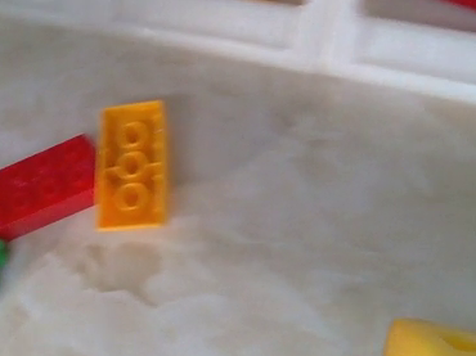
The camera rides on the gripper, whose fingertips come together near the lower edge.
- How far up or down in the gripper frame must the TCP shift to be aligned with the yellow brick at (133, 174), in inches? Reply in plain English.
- The up/down move of the end effector in its own frame that lines it up with the yellow brick at (133, 174) is 2 inches down.
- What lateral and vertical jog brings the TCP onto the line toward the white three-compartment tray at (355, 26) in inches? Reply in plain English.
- Move the gripper 3 inches to the right and 1 inch up.
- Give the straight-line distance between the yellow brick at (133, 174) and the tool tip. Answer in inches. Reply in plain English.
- About 6 inches.
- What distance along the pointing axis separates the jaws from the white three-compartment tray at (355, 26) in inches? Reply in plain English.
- Roughly 6 inches ahead of the tips.
